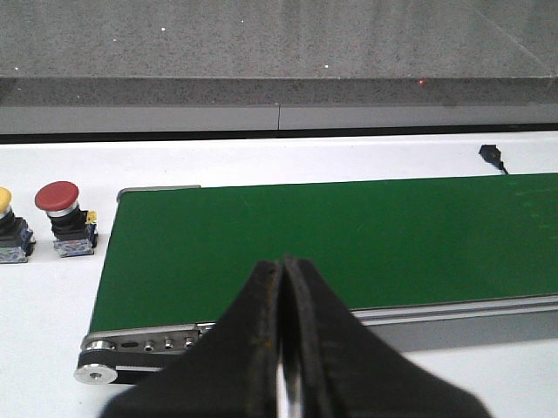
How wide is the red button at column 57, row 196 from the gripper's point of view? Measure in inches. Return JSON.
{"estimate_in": 1.5}

